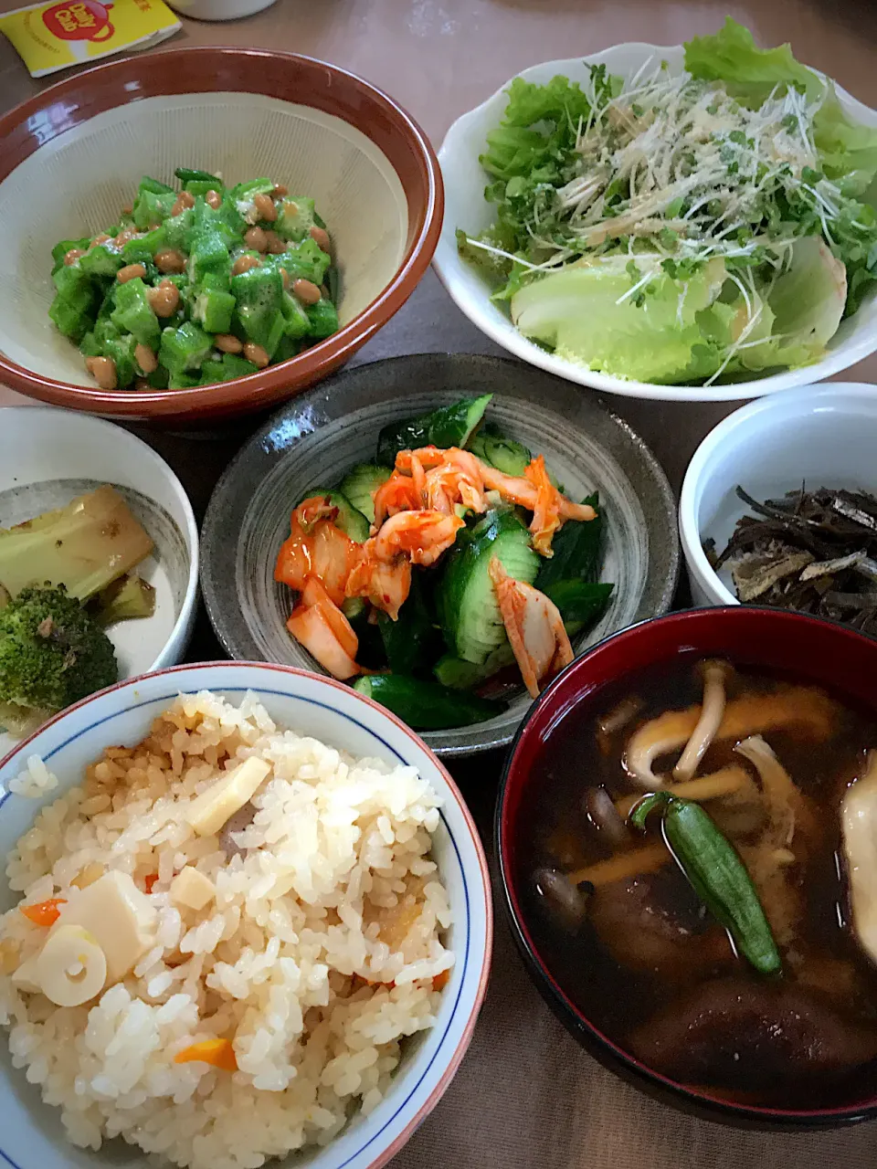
From the camera's viewpoint, is the gray ceramic bowl seen at (352,441) closer in than the spot at pixel (663,851)?
A. No B. Yes
A
How far apart are the sliced cucumber seen at (477,587) and the gray ceramic bowl seen at (352,441) in real space, point to point?
A. 0.05 meters B. 0.07 meters
B
Please report the distance between the lens and the sliced cucumber seen at (477,587).
A. 0.55 meters B. 0.19 meters C. 0.32 meters
C
camera to the spot at pixel (735,123) distance pls
A. 0.56 meters B. 0.81 meters C. 0.39 meters D. 1.16 meters
C
Which of the spot at pixel (754,95) or the spot at pixel (306,459) is the shorter distance from the camera?
A. the spot at pixel (754,95) B. the spot at pixel (306,459)
B
